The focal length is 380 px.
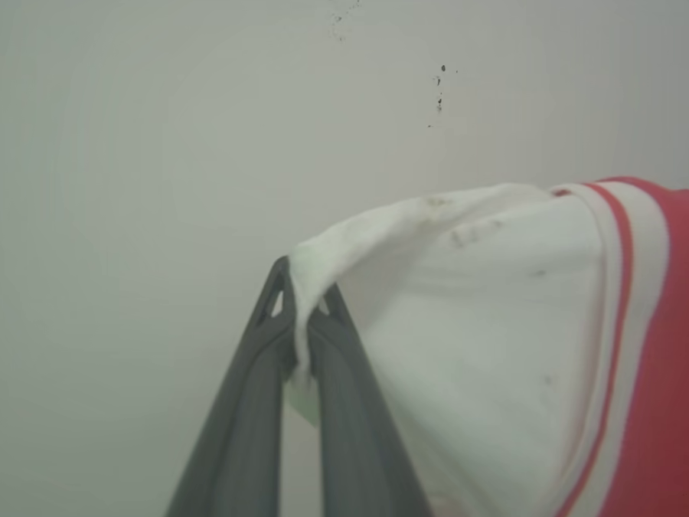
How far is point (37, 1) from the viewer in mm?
274

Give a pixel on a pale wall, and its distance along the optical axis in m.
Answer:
(55,129), 0.289 m

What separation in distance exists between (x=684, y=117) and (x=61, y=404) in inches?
25.68

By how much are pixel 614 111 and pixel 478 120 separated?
0.402ft

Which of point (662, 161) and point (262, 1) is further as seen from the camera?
point (662, 161)

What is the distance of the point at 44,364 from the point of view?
339mm

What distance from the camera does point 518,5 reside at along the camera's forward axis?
298 mm

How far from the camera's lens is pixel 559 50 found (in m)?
0.309

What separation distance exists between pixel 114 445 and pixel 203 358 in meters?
0.138

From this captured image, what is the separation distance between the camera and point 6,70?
0.911 ft

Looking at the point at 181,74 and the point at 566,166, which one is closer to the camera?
the point at 181,74

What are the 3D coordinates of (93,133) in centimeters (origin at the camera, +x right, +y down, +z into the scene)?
(-21.4, -10.6, 29.2)

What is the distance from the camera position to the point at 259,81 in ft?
0.966

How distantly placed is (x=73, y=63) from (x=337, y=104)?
0.731ft

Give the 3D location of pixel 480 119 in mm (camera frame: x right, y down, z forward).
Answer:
(112, -116, 316)

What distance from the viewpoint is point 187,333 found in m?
0.341

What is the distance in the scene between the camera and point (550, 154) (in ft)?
1.077
